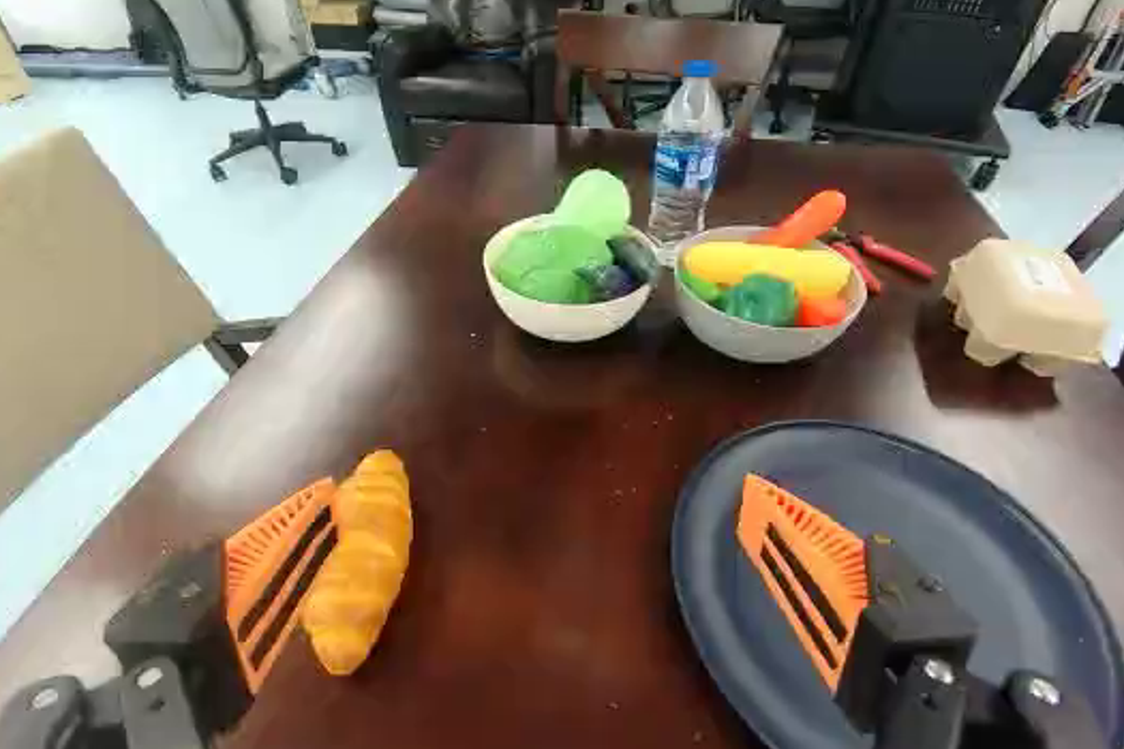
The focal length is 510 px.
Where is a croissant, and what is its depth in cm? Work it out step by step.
Location: (356, 587)
Endpoints: (331, 673), (391, 452)
Apparent size = √((391 - 331)² + (673 - 452)²) = 229 px
True size ≈ 14.0 cm
Depth = focal length · true size / apparent size = 510 · 14.0 / 229 = 31.2 cm
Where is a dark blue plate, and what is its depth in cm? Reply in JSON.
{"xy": [1041, 615], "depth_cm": 30.0}
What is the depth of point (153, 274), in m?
0.688
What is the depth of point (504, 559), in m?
0.339
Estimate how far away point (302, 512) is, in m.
0.155
